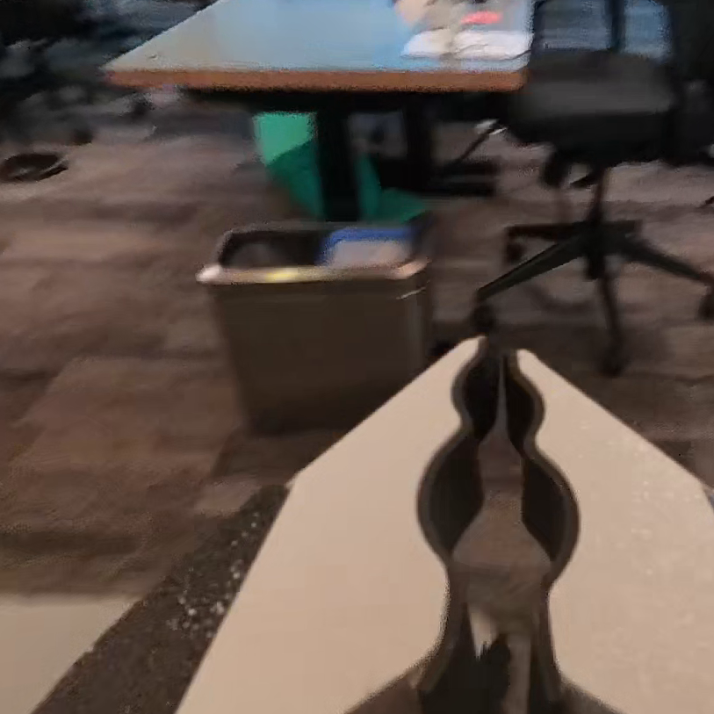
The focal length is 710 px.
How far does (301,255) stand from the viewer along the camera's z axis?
157.4 cm

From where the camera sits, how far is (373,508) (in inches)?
3.63

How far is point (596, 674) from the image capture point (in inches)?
2.53

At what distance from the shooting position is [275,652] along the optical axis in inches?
2.90

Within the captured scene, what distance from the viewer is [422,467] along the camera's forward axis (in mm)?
98

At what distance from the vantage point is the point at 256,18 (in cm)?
176.3

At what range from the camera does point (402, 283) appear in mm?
1380
